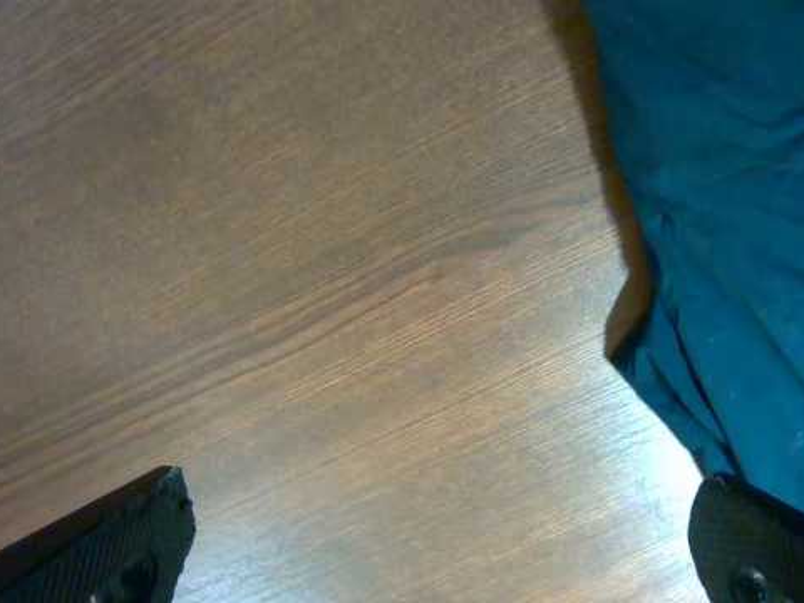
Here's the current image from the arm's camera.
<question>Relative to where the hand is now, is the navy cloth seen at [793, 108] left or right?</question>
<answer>Right</answer>
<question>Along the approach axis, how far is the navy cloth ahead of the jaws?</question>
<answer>20.9 centimetres</answer>
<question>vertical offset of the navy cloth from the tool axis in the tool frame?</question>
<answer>Up by 4.7 centimetres</answer>
